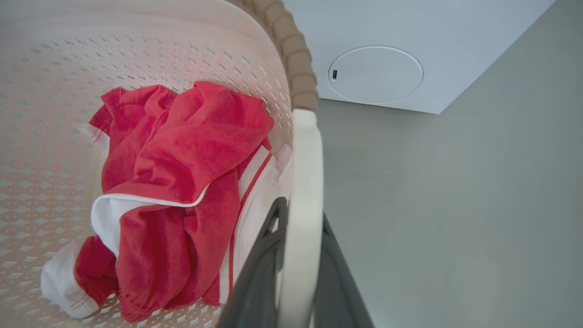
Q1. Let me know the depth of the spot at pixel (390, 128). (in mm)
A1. 337 millimetres

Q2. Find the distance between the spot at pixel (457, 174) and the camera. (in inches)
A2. 12.3 inches

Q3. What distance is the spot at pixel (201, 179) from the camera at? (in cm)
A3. 14.9 centimetres

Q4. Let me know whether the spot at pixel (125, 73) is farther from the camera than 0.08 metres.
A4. Yes

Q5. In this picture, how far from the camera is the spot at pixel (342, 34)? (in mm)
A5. 200 millimetres

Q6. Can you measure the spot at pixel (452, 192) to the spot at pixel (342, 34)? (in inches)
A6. 10.3 inches

